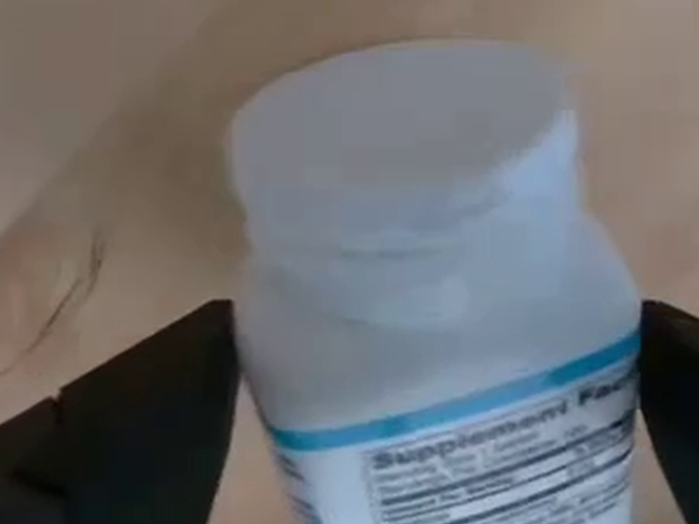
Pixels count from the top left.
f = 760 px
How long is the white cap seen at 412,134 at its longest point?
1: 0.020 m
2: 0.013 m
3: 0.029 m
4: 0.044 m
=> 4: 0.044 m
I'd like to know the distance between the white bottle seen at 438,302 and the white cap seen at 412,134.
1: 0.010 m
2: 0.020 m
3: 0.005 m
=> 2: 0.020 m
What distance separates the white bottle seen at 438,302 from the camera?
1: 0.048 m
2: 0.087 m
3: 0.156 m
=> 2: 0.087 m
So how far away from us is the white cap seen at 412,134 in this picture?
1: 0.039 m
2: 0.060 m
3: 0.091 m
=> 3: 0.091 m
